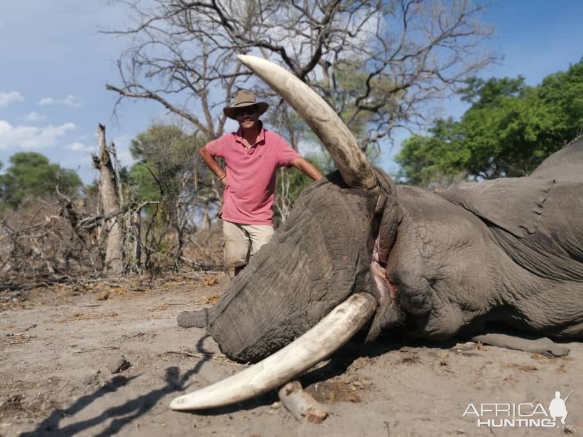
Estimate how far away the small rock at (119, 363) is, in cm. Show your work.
Endpoints: (106, 364), (130, 364)
True span ≈ 14.2 cm
Apparent span = 130 − 106 = 24 px
Focal length ≈ 490 px
Depth = focal length × true span / apparent span = 490 × 14.2 / 24 = 289.9 cm
